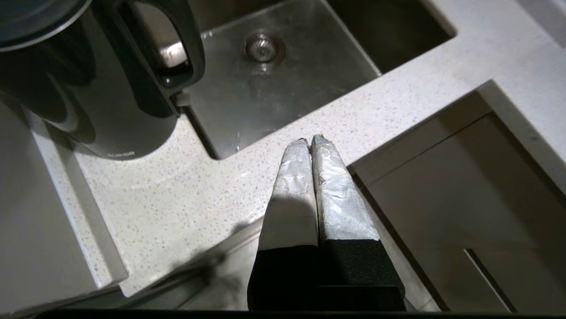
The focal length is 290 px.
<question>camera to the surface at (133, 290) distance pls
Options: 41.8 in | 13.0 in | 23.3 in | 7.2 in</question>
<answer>13.0 in</answer>
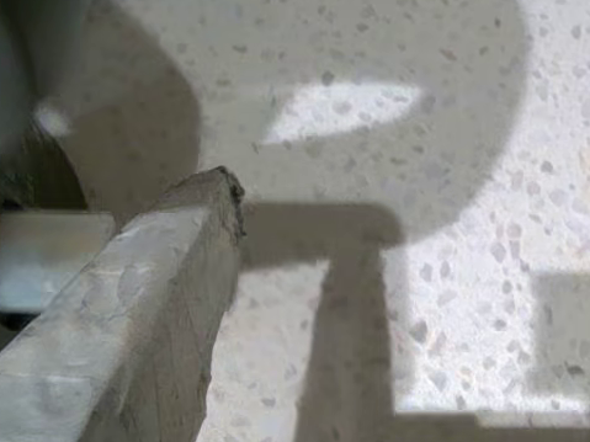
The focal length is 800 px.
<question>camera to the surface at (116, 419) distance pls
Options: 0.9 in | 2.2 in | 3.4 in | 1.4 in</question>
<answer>3.4 in</answer>
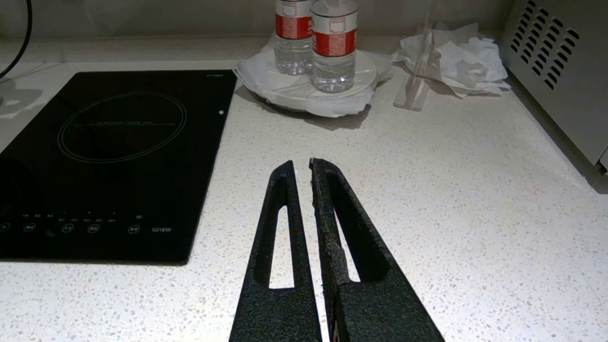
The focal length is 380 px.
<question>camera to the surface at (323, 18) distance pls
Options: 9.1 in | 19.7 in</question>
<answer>19.7 in</answer>
